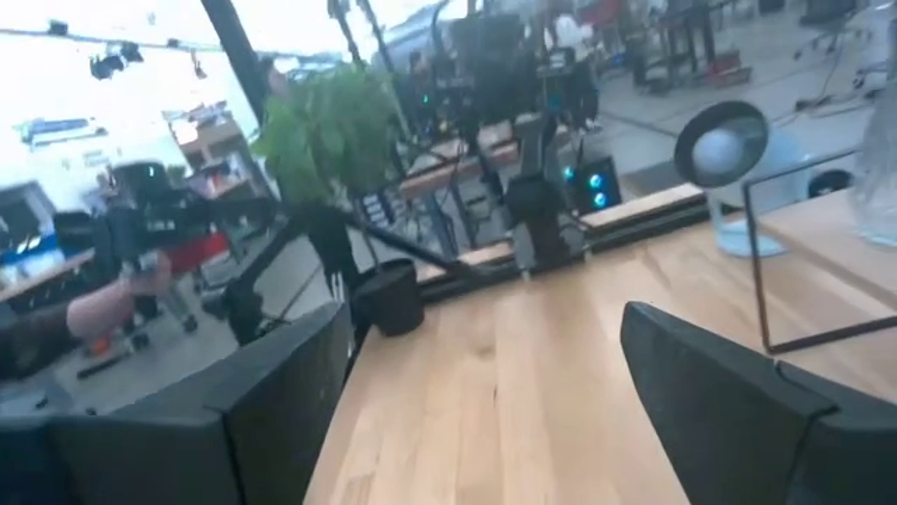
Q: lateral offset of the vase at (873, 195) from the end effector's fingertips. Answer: 27.5 cm right
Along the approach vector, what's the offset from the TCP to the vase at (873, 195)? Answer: 19.7 cm
